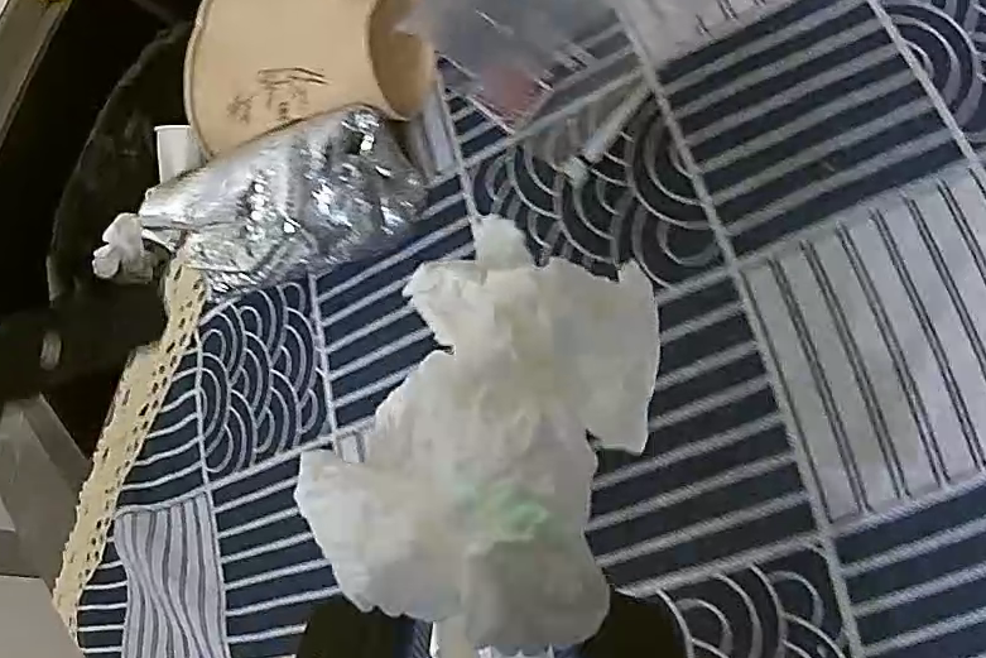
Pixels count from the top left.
Query: A person stands in front of the camera, facing it. Which of their hands, right or left, is nearer to the brown paper cup at (279, 51)?
Result: right
Query: To set a sponge in the same half of the image as the silver foil wrapper at (314, 193), should the robot put it in the left or right half?
Result: left
